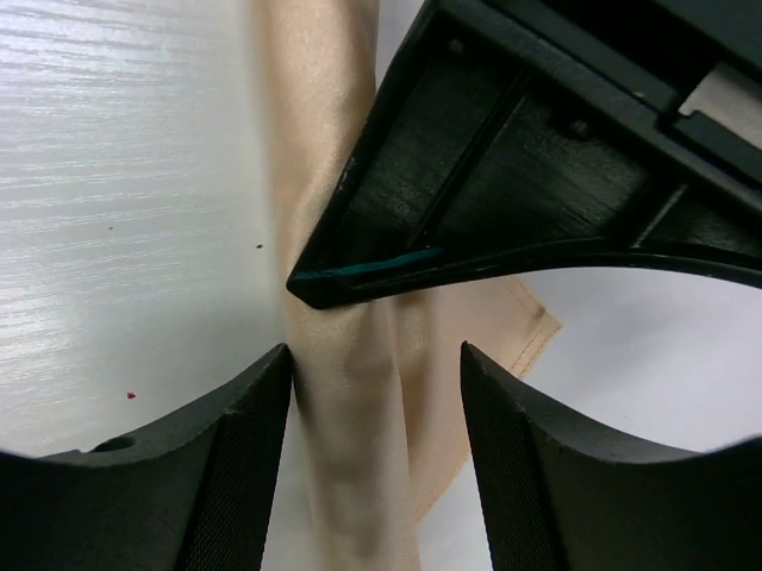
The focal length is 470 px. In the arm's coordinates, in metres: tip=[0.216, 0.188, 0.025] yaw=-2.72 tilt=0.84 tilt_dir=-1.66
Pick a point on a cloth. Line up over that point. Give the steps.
Cloth: pixel (376, 380)
Where the gripper would land: (372, 351)
Offset right in the image: about -0.001 m
Offset up in the image: about -0.009 m
Image right, in the arm's axes = (cos(yaw), sin(yaw)) = (cos(-2.72), sin(-2.72)) = (-0.912, -0.409)
Image up, in the arm's axes = (-sin(yaw), cos(yaw)) = (0.409, -0.912)
Move = offset right * image right + offset up * image up = -0.001 * (-0.912, -0.409) + (-0.009) * (0.409, -0.912) = (-0.003, 0.009) m
New position = tip + move = (0.216, 0.188) + (-0.003, 0.009) = (0.213, 0.197) m
Length of the move = sqrt((-0.003)^2 + 0.009^2) = 0.009 m
Lined up before the move (within 0.02 m)? 0.009 < 0.02, so yes
